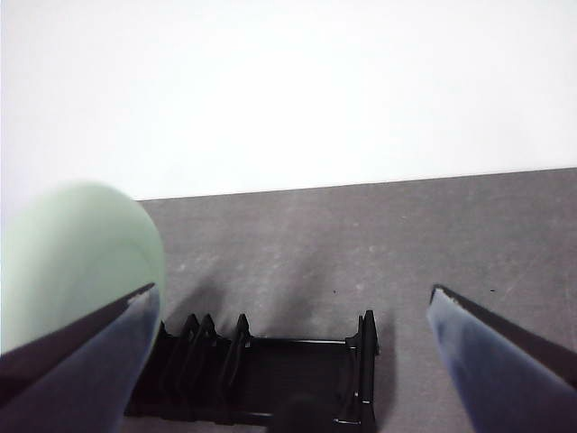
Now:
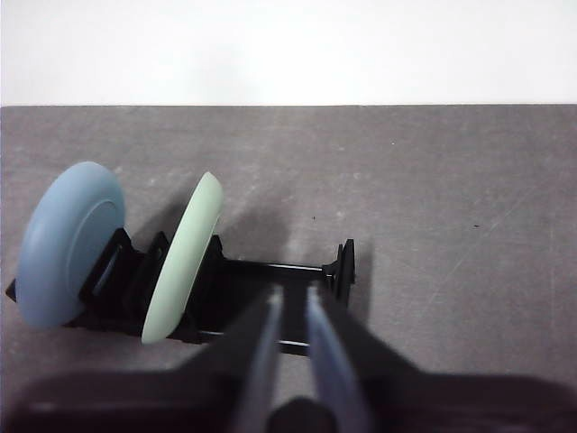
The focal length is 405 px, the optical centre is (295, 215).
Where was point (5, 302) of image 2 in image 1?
hidden
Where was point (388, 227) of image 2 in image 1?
[406, 297]
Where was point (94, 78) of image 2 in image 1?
[129, 178]
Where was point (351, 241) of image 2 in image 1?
[370, 312]
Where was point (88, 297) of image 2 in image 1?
hidden
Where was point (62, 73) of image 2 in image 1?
[102, 175]
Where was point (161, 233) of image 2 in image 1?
[193, 315]
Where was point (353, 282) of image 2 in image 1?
[377, 354]
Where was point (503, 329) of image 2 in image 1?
hidden
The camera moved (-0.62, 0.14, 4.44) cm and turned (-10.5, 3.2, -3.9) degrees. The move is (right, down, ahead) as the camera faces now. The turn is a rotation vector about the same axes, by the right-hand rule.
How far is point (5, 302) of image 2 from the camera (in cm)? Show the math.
Match in image 1: hidden, so can't triangulate
Estimated depth ≈ 56.2 cm
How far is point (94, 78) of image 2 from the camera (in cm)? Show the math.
Match in image 1: (129, 178)
Lens distortion: small
Without the rotation = (129, 178) rotated by (10.5, -3.2, 3.9) degrees = (101, 86)
Shift in y = 86 - 78 = 8 px, too small to triangulate
Estimated depth ≈ 84.1 cm
